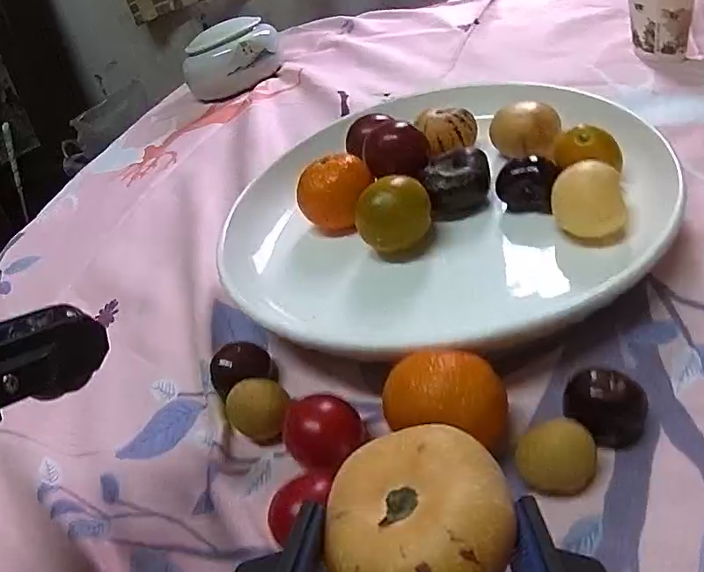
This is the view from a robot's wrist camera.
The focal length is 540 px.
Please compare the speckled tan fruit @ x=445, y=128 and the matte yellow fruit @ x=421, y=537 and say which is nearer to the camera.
The matte yellow fruit sits closer.
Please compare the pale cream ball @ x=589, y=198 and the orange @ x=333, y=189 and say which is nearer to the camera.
The pale cream ball sits closer.
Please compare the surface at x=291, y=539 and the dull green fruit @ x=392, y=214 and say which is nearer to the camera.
The surface at x=291, y=539 sits closer.
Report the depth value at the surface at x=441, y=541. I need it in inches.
I'd estimate 3.6 inches.
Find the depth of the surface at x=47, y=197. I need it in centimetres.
That's 164.4 centimetres.
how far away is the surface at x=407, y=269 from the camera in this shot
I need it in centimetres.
Approximately 27.9 centimetres.
